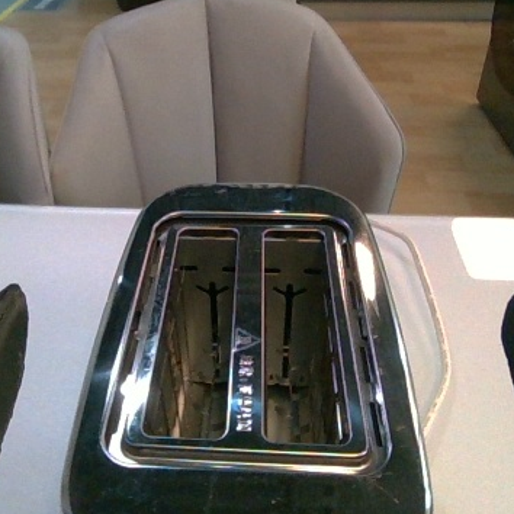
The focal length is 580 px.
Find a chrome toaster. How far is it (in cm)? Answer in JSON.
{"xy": [247, 394], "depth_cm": 25.9}
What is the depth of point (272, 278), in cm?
37.9
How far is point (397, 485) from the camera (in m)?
0.223
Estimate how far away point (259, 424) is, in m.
0.247
